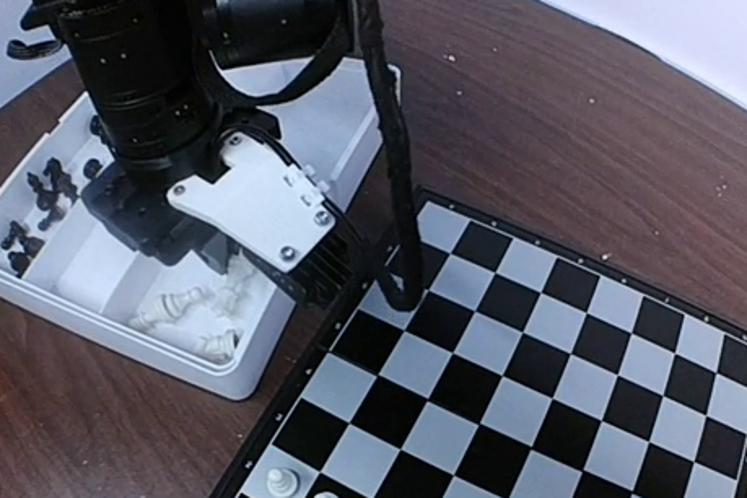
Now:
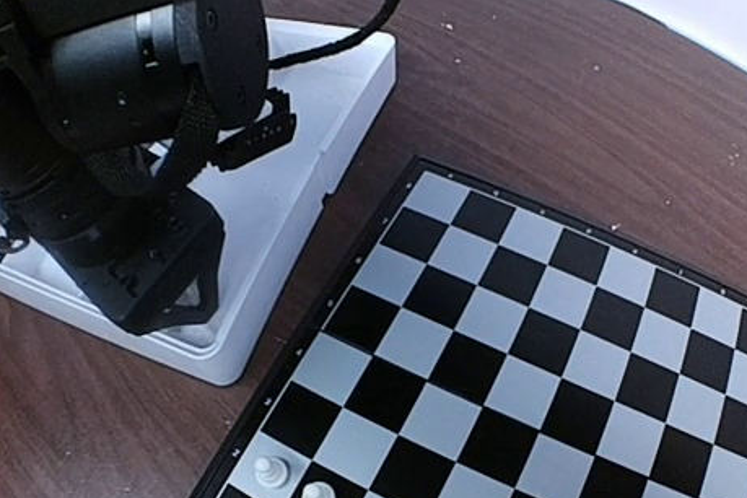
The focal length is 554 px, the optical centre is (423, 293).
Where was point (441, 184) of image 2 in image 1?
[443, 214]
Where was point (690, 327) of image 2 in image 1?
[674, 353]
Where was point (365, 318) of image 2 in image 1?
[370, 340]
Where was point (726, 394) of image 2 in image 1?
[707, 415]
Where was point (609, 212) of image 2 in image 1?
[600, 242]
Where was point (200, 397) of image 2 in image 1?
[214, 412]
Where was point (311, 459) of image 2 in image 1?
[319, 471]
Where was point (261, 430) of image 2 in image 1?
[272, 443]
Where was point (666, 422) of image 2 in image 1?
[650, 441]
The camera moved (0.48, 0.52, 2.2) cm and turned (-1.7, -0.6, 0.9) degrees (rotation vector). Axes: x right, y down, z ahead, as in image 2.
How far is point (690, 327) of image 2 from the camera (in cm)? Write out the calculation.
Match in image 1: (674, 353)
Lens distortion: too large to triangulate
Depth ≈ 29.9 cm
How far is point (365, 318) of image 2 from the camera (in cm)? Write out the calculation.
Match in image 1: (370, 340)
Lens distortion: small
Corrected for the turn = (370, 340) rotated by (1.7, 0.6, -0.9) degrees = (377, 324)
Parallax in x = 377 − 365 = 12 px
Pixels from centre = 377 − 423 = -46 px
Depth = (focal length × move right − pixels from centre × move ahead) / parallax = (554 × 0.48 − (-46) × 2.2) / 12 = (265.92 − (-101.2)) / 12 = 367.12 / 12 = 30.6 cm
